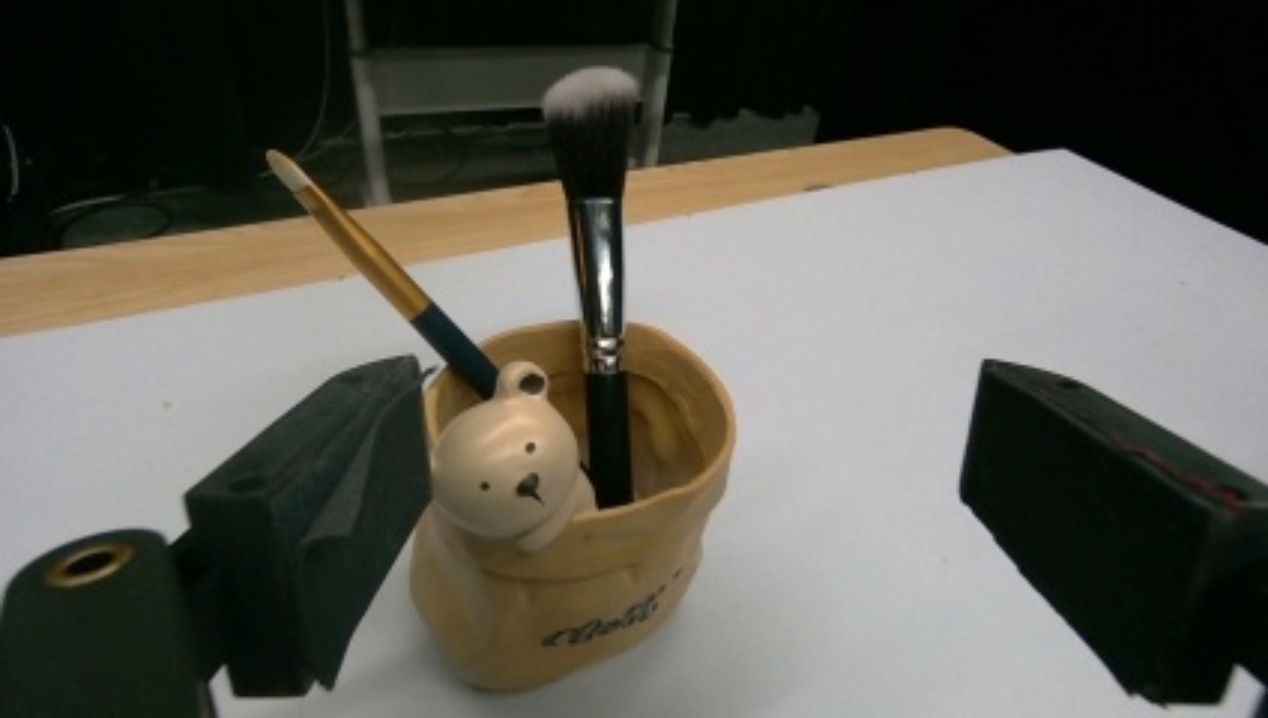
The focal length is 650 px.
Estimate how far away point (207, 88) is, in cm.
125.3
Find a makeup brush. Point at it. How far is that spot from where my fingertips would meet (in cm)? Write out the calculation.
Where the fingertips would meet: at (694, 397), depth ~ 11.2 cm
Makeup brush: at (593, 97), depth ~ 16.3 cm
Forward = object depth - fingertip depth = 16.3 - 11.2 = 5.1 cm
Right of the fingertips ~ -2.1 cm
Down from the fingertips ~ -7.3 cm
Total distance = sqrt(forward**2 + right**2 + down**2) = sqrt(5.1**2 + (-2.1)**2 + (-7.3)**2) = 9.1 cm
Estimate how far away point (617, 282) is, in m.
0.171
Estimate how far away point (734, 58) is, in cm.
226.0
